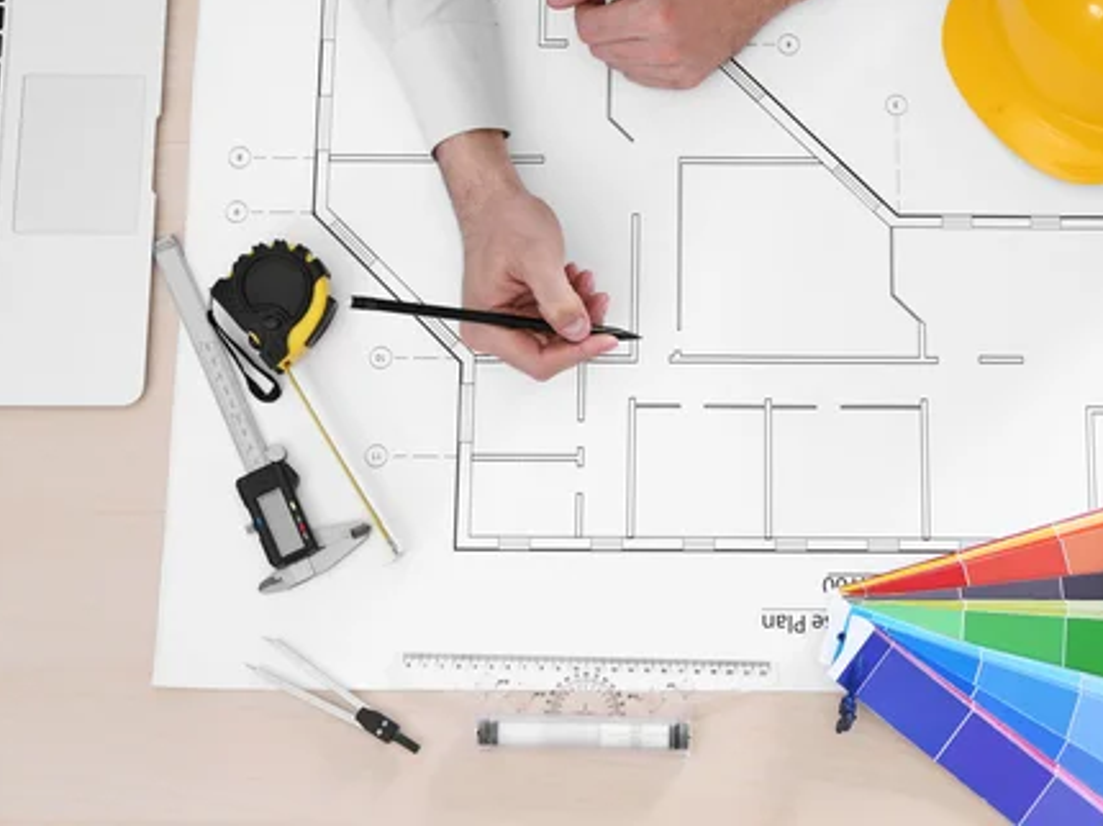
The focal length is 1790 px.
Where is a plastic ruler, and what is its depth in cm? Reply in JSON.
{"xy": [580, 678], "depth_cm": 112.9}
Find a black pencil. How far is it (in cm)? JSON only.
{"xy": [473, 316], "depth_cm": 110.7}
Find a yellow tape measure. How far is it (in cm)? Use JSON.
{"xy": [288, 327], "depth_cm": 114.6}
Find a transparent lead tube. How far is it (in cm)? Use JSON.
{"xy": [583, 732], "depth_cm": 111.4}
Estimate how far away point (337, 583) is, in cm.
113.9
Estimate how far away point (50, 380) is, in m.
1.160
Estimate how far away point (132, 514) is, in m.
1.146
